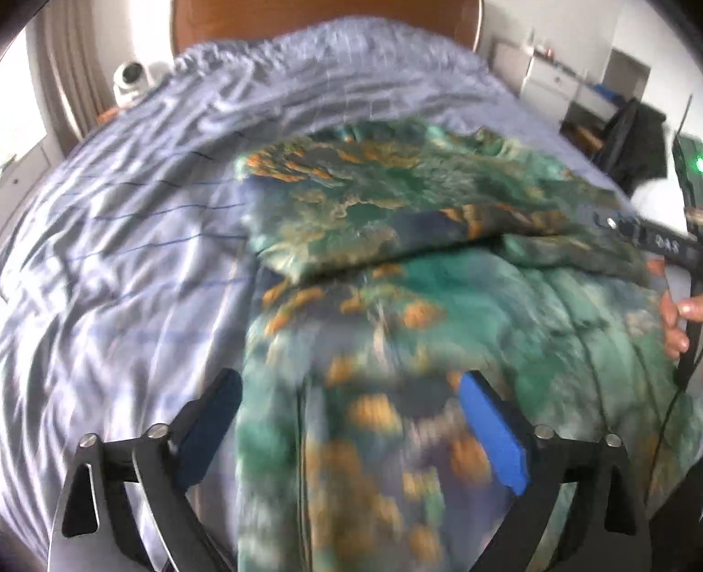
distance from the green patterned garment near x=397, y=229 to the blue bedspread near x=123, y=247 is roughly 26.5 cm
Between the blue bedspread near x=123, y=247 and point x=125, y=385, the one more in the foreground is point x=125, y=385.
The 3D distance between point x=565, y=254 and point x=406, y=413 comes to 23.1 cm.
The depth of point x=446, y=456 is 11.9 cm.
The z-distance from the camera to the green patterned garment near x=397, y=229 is 21.5 cm.
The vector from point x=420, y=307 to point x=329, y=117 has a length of 38.1 cm.
